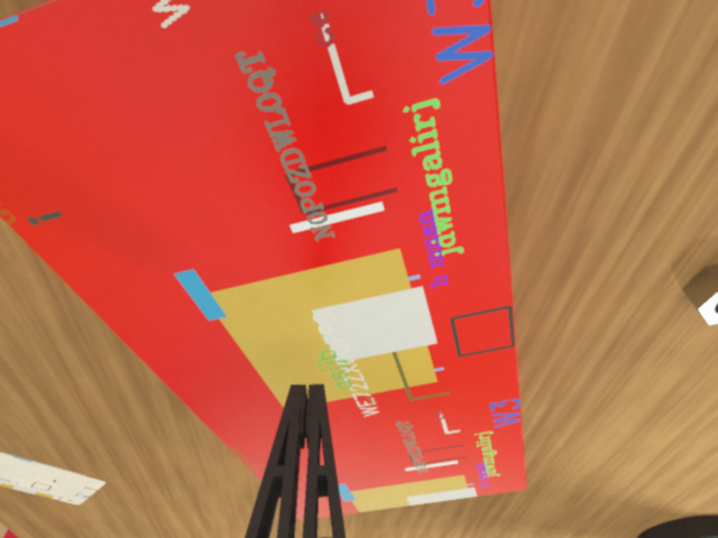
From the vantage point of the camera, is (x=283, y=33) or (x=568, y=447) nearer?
(x=283, y=33)

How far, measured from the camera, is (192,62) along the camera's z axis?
0.088 metres

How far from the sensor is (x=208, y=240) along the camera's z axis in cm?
11.8

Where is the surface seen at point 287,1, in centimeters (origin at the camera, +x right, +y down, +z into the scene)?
(-1.3, -5.0, 8.2)

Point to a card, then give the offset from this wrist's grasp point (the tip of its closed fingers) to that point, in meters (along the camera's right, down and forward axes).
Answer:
(46,480), offset (-0.213, 0.119, 0.196)

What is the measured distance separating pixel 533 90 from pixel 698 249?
11.5 cm

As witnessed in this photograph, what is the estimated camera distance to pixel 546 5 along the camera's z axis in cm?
13.1

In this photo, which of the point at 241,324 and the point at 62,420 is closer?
the point at 241,324

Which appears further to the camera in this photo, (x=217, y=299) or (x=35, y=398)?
(x=35, y=398)

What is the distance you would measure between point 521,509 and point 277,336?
345 mm

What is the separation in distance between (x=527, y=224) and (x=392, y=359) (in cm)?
8.3

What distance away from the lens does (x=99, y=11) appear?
82 millimetres

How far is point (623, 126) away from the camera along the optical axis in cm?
15.6

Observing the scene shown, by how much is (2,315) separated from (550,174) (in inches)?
9.97

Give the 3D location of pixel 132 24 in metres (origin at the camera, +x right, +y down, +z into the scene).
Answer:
(-0.043, -0.046, 0.084)

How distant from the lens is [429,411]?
0.576ft

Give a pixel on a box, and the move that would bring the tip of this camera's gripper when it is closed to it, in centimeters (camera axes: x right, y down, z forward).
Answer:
[284, 220], offset (-0.5, -4.8, -1.2)

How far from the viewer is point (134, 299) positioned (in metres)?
0.131

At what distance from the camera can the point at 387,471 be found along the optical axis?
8.22 inches
